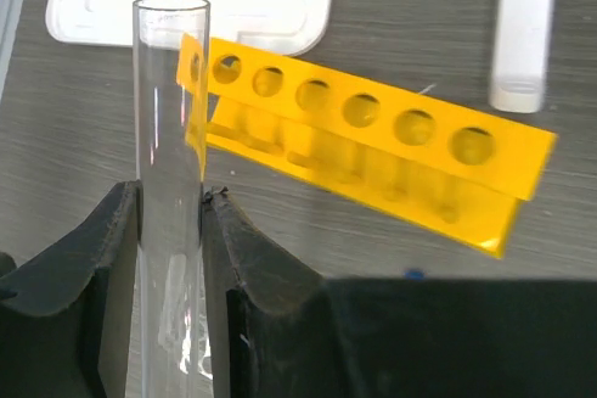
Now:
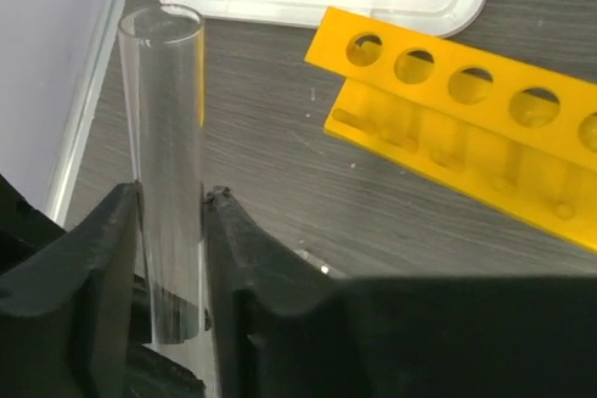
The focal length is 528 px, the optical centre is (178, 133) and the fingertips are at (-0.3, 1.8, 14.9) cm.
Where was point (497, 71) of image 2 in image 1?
[331, 82]
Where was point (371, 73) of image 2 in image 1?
[234, 89]
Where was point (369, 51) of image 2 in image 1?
[236, 70]
